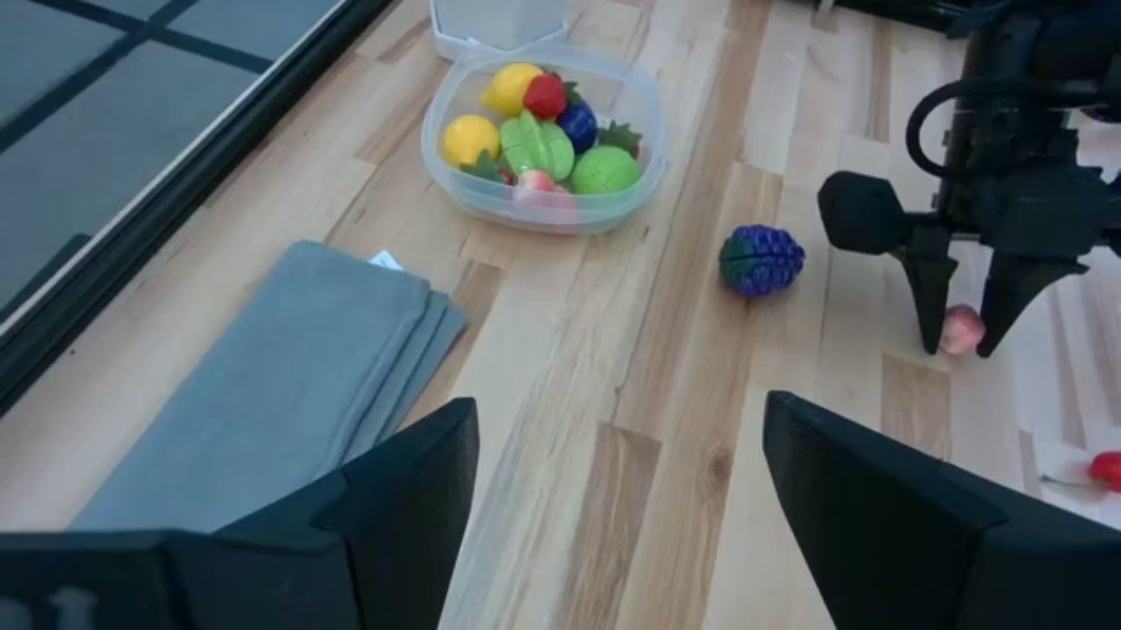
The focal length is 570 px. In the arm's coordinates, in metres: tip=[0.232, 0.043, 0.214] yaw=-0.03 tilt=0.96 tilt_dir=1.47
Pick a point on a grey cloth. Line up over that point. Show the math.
Grey cloth: at (289, 399)
Where the gripper would land: (539, 605)
Offset right in the picture ≈ -0.149 m
Offset up in the picture ≈ 0.103 m
Picture right, in the arm's axes = (cos(yaw), sin(yaw)) = (cos(-0.03), sin(-0.03)) = (1.000, -0.030)
Picture up, in the arm's axes = (-sin(yaw), cos(yaw)) = (0.030, 1.000)
Move = offset right · picture right + offset up · picture up = -0.149 · (1.000, -0.030) + 0.103 · (0.030, 1.000) = (-0.146, 0.107) m
New position = tip + move = (0.232, 0.043) + (-0.146, 0.107) = (0.086, 0.150) m
Length of the move = √((-0.146)² + 0.107²) = 0.181 m
Lined up before the move (within 0.02 m)? 0.181 ≥ 0.02, so no
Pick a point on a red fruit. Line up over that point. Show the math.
Red fruit: at (547, 98)
Where the gripper would land: (539, 605)
Offset right in the picture ≈ -0.010 m
Offset up in the picture ≈ 0.323 m
Picture right, in the arm's axes = (cos(yaw), sin(yaw)) = (cos(-0.03), sin(-0.03)) = (1.000, -0.030)
Picture up, in the arm's axes = (-sin(yaw), cos(yaw)) = (0.030, 1.000)
Move = offset right · picture right + offset up · picture up = -0.010 · (1.000, -0.030) + 0.323 · (0.030, 1.000) = (0.000, 0.323) m
New position = tip + move = (0.232, 0.043) + (0.000, 0.323) = (0.232, 0.366) m
Length of the move = √(0.000² + 0.323²) = 0.323 m
Lined up before the move (within 0.02 m)? 0.323 ≥ 0.02, so no
